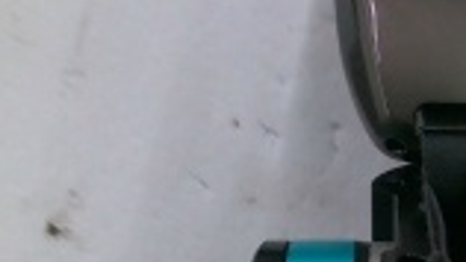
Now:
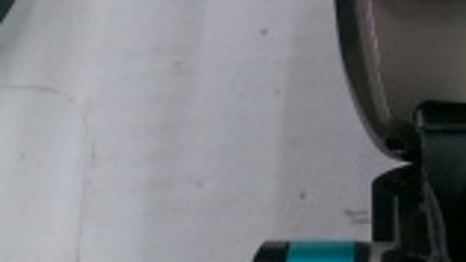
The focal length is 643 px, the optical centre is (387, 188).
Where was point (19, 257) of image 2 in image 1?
out of view
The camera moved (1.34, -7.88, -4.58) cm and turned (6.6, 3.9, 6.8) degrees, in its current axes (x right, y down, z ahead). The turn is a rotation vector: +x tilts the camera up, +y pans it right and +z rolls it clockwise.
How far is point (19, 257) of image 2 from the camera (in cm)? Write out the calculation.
In image 1: out of view, so can't triangulate
Depth ~ 22.9 cm
